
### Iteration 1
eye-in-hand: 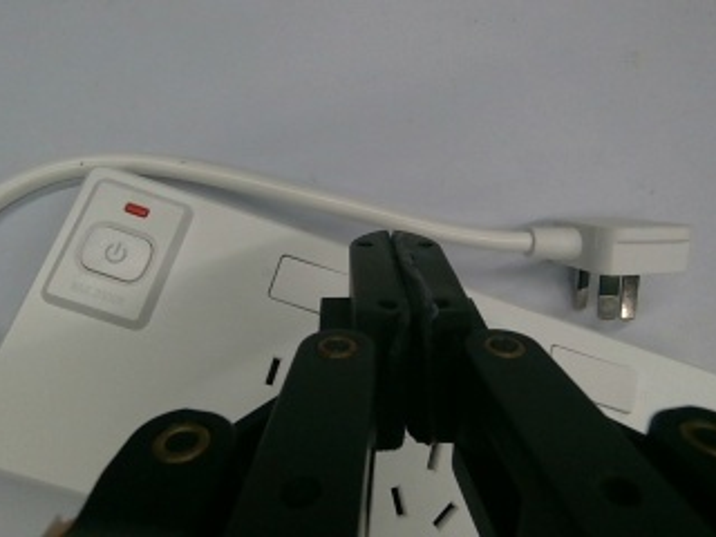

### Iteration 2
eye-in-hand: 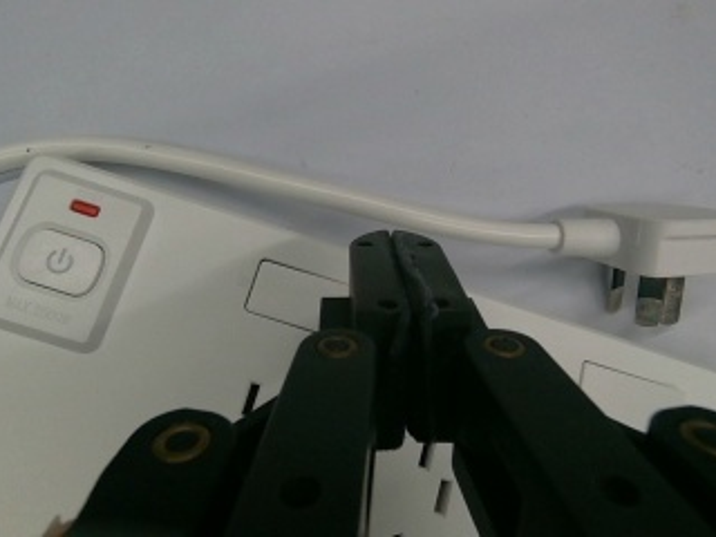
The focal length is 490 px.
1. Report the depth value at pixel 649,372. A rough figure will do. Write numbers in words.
One hundred twenty-nine millimetres
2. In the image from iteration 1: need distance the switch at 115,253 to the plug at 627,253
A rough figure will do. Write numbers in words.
One hundred fifty-seven millimetres
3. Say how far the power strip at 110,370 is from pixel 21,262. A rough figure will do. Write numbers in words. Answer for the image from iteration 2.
Thirty-two millimetres
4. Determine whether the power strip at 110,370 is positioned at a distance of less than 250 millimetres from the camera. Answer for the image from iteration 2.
Yep
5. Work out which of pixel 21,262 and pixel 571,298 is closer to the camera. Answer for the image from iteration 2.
Pixel 21,262
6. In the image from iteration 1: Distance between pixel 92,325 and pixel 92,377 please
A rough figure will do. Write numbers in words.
Fourteen millimetres
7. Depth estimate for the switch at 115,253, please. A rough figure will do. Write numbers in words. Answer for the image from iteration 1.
One hundred thirty-five millimetres
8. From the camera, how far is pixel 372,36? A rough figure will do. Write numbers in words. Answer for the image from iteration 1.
Two hundred one millimetres
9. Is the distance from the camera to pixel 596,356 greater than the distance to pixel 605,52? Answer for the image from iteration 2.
Nope
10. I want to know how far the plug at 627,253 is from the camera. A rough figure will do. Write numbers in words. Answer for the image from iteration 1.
One hundred fifty-seven millimetres
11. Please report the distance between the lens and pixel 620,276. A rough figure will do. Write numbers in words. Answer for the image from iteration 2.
One hundred fifty-six millimetres
